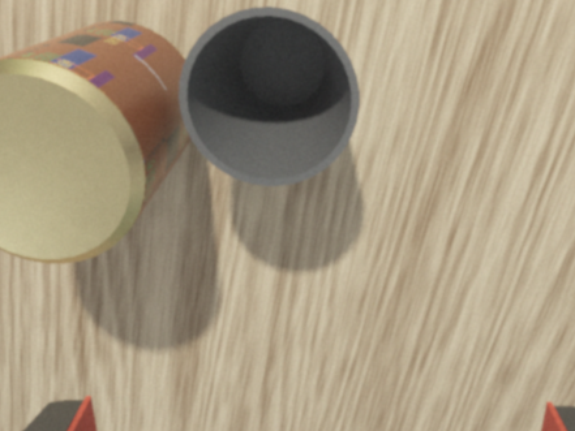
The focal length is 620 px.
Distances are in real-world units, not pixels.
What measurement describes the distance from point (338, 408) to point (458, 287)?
11.1 cm

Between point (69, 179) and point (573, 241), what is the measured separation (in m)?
0.259

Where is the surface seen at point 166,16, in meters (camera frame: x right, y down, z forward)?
(-0.057, -0.094, 0.295)

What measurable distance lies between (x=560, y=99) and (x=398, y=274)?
12.4cm

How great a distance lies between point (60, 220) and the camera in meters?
0.218

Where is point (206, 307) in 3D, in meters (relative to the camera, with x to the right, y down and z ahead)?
(-0.047, 0.054, 0.360)

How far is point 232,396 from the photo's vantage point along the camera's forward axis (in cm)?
38.5

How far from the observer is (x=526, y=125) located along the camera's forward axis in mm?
306

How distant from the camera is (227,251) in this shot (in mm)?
344

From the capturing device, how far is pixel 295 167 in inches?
9.65

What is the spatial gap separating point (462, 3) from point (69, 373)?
0.307 m

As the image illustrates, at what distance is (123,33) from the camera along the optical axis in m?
0.268

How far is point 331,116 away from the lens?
0.841 feet

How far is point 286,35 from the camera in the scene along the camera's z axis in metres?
0.291
